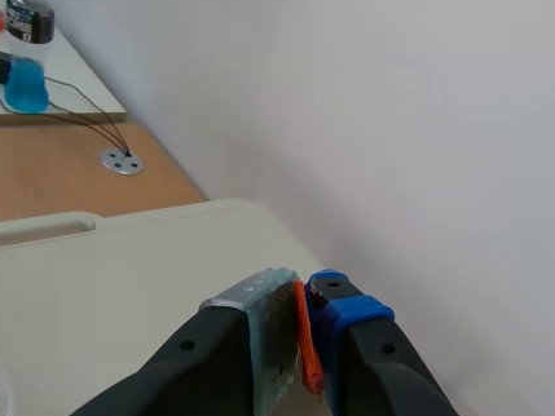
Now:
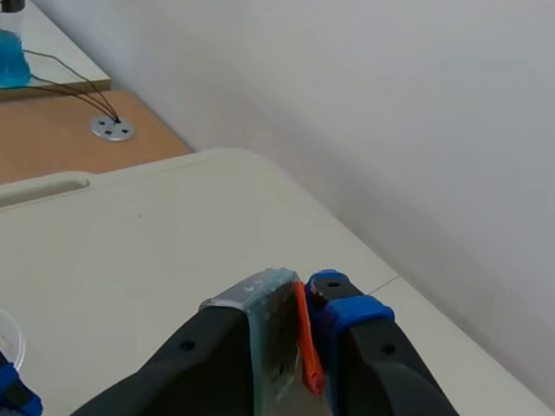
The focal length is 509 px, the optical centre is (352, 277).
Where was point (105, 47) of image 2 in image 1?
[125, 81]
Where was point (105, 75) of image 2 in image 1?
[121, 108]
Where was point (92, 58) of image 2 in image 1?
[110, 90]
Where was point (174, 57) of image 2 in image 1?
[191, 99]
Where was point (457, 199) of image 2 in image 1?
[457, 269]
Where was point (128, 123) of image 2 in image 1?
[138, 157]
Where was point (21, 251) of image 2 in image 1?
[20, 292]
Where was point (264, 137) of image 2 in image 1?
[272, 186]
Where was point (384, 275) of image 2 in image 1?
hidden
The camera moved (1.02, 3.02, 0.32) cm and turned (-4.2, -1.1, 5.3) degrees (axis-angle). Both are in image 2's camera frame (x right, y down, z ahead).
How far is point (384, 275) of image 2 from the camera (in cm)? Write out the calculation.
Same point in image 1: hidden, so can't triangulate
Depth ≈ 58.8 cm
